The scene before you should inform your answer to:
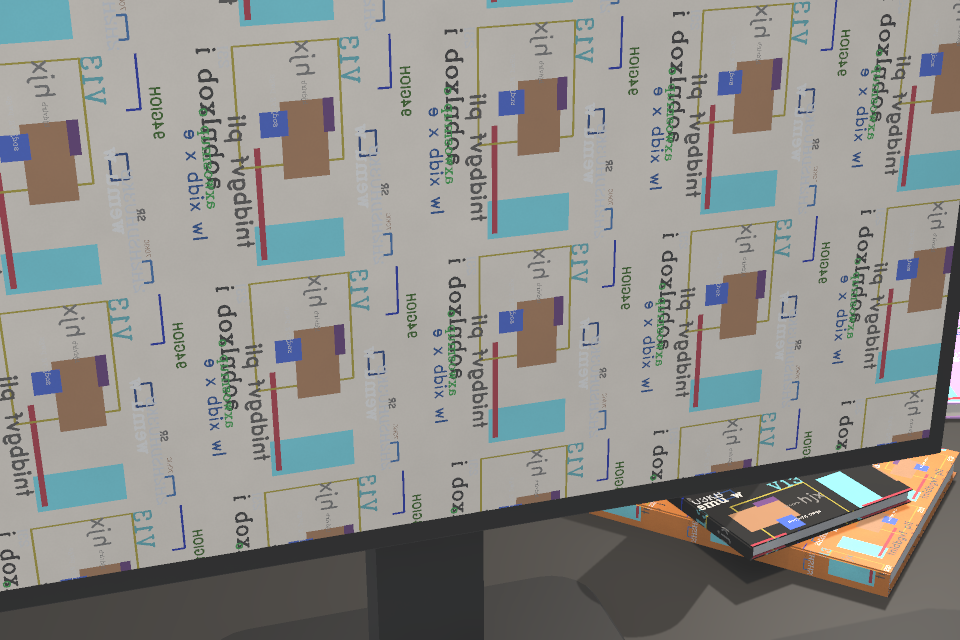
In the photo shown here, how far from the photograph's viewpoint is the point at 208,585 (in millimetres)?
880

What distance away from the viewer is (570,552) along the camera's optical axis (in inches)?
35.83

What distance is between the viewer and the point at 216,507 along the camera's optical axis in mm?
689

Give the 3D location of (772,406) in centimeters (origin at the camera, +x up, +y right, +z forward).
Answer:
(-4.4, 14.7, 76.0)

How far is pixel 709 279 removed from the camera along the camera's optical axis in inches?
28.34

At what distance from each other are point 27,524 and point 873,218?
1.380ft

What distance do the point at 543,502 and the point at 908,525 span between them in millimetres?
280

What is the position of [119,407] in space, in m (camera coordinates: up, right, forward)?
(-0.038, -0.157, 0.656)

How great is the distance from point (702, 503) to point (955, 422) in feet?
0.82

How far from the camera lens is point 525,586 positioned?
0.86 metres

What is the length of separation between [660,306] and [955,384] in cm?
45.2

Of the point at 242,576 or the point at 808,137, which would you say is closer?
the point at 808,137

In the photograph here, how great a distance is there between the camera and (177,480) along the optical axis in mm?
678

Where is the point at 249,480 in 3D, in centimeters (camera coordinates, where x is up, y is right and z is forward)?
(-7.3, -10.5, 68.9)

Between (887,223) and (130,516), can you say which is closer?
(130,516)

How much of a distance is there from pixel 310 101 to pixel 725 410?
0.27m

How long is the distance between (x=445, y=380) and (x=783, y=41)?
0.714 feet

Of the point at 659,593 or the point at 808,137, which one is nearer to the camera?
the point at 808,137

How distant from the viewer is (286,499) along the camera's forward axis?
69.8 centimetres

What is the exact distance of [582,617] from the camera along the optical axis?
0.83 meters

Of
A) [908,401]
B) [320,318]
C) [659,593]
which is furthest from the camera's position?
[659,593]

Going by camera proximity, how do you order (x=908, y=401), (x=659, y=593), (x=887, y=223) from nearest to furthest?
(x=887, y=223) < (x=908, y=401) < (x=659, y=593)

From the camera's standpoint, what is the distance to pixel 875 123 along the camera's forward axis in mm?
713
